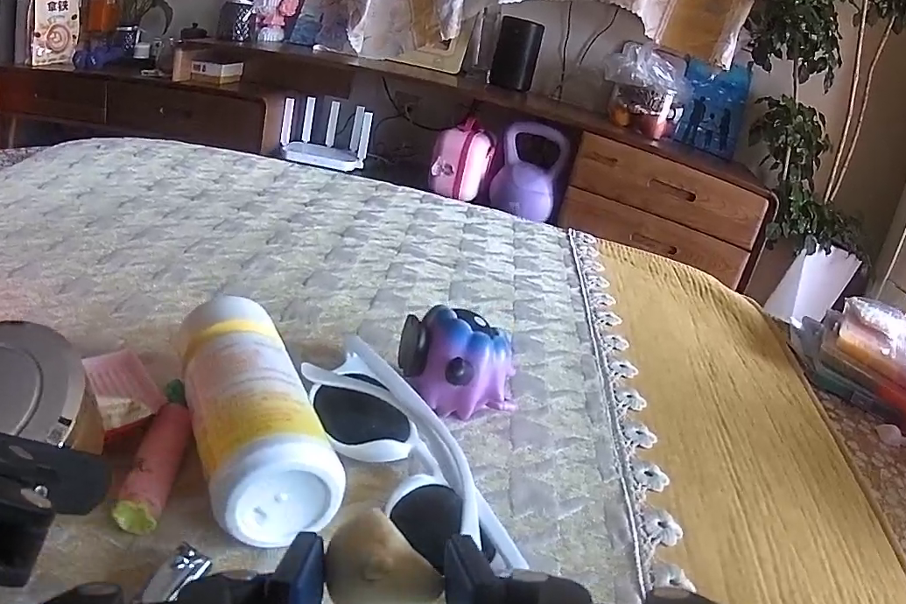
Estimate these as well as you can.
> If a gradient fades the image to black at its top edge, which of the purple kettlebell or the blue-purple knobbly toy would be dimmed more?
the purple kettlebell
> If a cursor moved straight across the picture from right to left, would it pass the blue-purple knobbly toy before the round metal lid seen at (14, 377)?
yes
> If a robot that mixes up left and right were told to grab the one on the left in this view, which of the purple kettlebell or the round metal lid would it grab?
the purple kettlebell
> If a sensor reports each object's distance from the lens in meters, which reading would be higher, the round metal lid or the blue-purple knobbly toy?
the blue-purple knobbly toy
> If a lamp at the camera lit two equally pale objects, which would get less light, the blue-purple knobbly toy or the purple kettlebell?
the purple kettlebell
